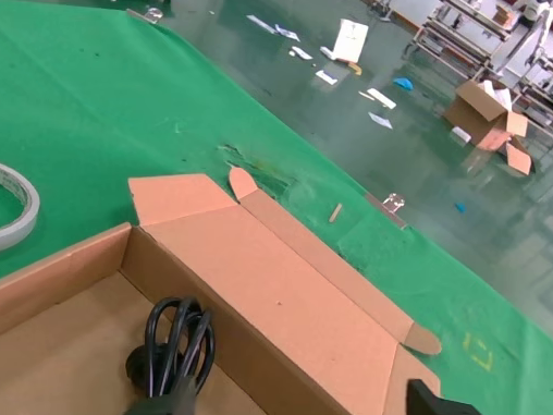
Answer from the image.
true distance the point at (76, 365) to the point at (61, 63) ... 0.4 metres.
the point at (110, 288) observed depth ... 0.3 metres.
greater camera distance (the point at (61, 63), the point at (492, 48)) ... The point at (492, 48).
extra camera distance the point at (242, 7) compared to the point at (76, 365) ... 3.8 metres.
